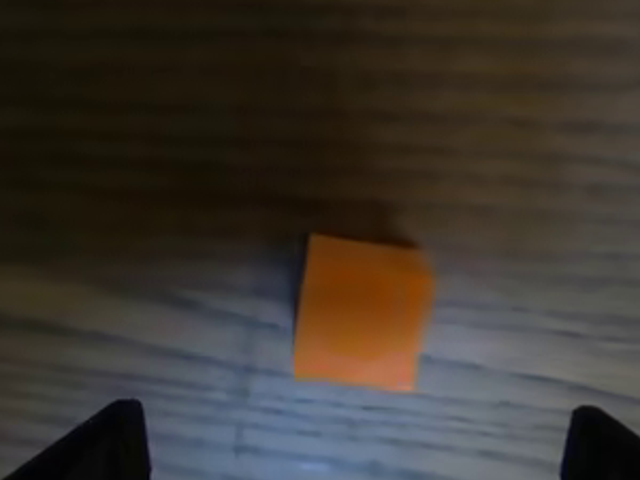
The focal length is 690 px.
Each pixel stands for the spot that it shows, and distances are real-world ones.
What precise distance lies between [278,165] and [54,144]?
0.052 metres

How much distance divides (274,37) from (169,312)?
70mm

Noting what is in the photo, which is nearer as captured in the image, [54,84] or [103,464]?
[103,464]

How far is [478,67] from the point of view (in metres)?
0.157

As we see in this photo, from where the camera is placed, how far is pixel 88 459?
8.2 cm

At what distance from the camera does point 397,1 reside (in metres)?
0.154

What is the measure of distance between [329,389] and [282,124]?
0.066 meters

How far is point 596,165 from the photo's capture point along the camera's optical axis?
164mm

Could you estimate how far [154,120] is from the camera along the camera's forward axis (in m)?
0.159

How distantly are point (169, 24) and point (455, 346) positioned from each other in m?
0.102

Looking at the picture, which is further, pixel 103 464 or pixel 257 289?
pixel 257 289

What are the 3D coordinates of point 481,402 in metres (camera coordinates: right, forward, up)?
(0.040, 0.174, -0.040)

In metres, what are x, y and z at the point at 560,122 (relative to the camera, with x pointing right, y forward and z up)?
(0.057, 0.160, 0.028)

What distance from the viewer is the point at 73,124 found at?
15.9 centimetres

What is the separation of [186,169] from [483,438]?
99 mm

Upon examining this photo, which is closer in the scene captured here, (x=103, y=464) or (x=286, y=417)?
(x=103, y=464)

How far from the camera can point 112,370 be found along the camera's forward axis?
6.77 inches

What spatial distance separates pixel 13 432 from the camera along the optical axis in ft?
0.572

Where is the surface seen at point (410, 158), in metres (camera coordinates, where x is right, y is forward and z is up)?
(0.021, 0.161, 0.019)

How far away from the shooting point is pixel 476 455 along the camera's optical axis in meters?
0.177

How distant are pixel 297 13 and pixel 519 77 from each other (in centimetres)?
5.3
